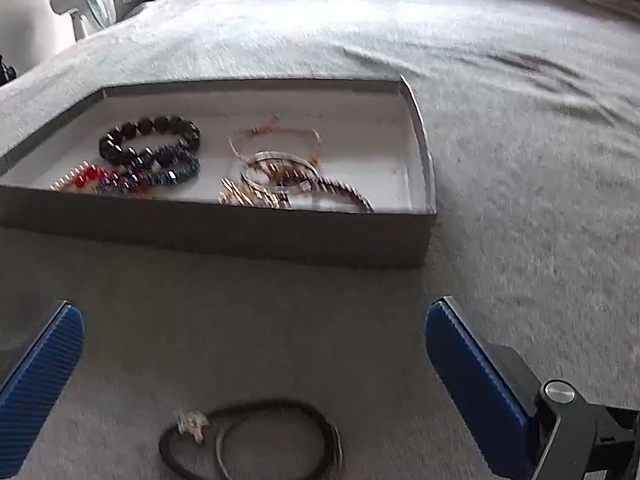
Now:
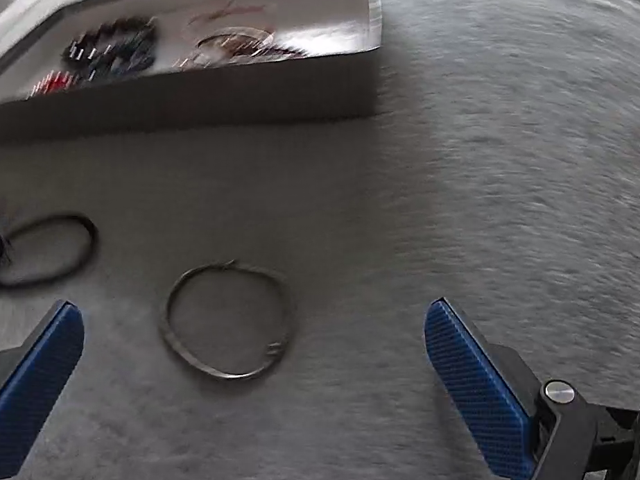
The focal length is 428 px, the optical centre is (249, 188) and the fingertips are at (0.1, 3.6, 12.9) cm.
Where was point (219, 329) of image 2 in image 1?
[271, 467]
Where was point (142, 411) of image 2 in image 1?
out of view
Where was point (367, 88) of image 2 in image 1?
[418, 244]
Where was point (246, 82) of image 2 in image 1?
[302, 227]
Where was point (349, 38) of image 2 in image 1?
[393, 180]
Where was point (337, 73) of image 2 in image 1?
[394, 229]
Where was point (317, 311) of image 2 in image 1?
[365, 456]
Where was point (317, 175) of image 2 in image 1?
[366, 326]
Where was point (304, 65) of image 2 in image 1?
[364, 220]
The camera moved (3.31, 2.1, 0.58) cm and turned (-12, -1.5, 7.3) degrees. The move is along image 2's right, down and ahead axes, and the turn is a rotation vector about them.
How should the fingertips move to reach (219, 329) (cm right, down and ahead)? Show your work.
Match in image 1: (271, 467)
Lens distortion: too large to triangulate
Depth by eye ≈ 13.5 cm
Right of the camera ≈ -1.0 cm
Down from the camera ≈ 4.7 cm
From the fingertips = (right, down, depth) - fingertips = (-1.0, 4.7, 13.5) - (0.1, 3.6, 12.9) = (-1.1, 1.1, 0.6) cm
If I closed now, would that point be between the fingertips? maybe
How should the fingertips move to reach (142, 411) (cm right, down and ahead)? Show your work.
Match in image 1: out of view, so can't triangulate
Depth by eye ≈ 11.6 cm
Right of the camera ≈ -3.3 cm
Down from the camera ≈ 6.9 cm
From the fingertips = (right, down, depth) - fingertips = (-3.3, 6.9, 11.6) - (0.1, 3.6, 12.9) = (-3.4, 3.3, -1.3) cm
If I closed now, would that point be between the fingertips? no
